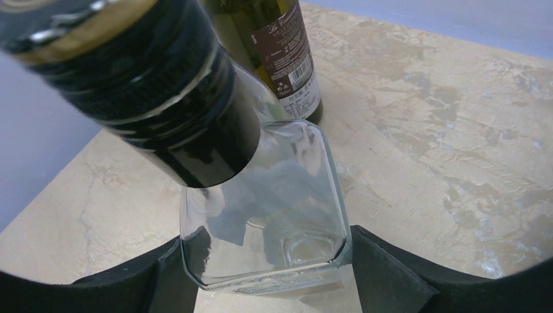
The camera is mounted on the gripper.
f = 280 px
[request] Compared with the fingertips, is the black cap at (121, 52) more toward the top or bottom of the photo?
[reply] The black cap at (121, 52) is closer to the top edge than the fingertips.
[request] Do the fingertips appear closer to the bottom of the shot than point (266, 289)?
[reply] No.
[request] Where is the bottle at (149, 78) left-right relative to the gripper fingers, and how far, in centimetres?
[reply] Roughly 2.9cm left.
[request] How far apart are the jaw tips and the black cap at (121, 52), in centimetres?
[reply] My estimate: 10.9cm.
